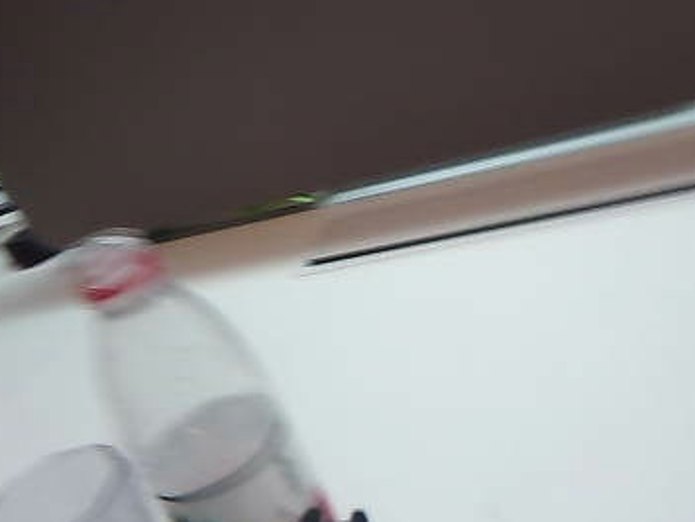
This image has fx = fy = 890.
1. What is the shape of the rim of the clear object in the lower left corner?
The rim is rounded.
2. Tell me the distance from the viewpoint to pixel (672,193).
70.2 cm.
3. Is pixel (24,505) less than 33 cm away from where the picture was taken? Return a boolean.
False
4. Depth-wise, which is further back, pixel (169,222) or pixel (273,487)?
Pixel (169,222).
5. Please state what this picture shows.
The picture is a blurry, tilted view of a transparent bottle with a red marking near its top and another clear object beside it, against a white surface with a dark area above.
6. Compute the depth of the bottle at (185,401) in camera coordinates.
36.2 cm.
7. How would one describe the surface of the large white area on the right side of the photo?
Plain and unmarked
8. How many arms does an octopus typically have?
An octopus typically has eight arms.
